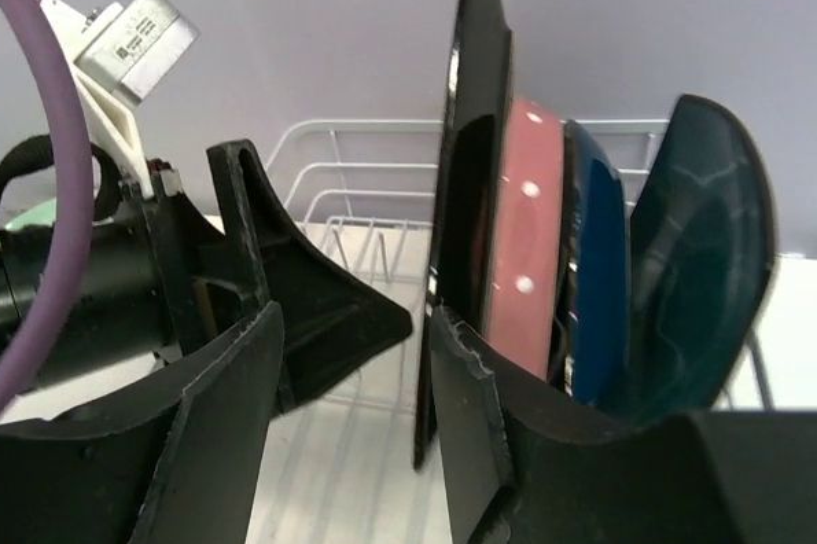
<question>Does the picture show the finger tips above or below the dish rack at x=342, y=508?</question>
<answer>above</answer>
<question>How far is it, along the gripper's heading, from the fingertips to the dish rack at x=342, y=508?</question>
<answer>9 millimeters</answer>
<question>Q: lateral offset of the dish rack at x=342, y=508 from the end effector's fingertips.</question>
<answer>16 millimeters to the left</answer>
